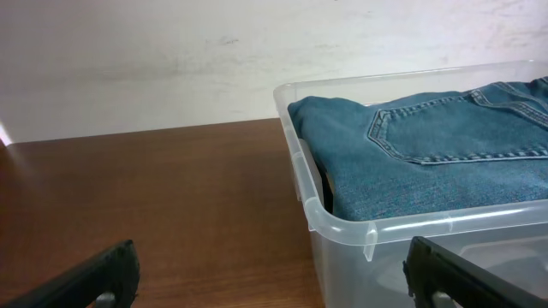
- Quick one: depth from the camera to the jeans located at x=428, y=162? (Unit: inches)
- ~9.0 in
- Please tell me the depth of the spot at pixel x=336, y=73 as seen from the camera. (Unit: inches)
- ~23.4 in
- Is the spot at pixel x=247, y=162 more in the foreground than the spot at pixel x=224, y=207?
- no
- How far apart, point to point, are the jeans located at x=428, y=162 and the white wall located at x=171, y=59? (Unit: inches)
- ~20.1 in
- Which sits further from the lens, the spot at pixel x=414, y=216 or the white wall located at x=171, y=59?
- the white wall located at x=171, y=59
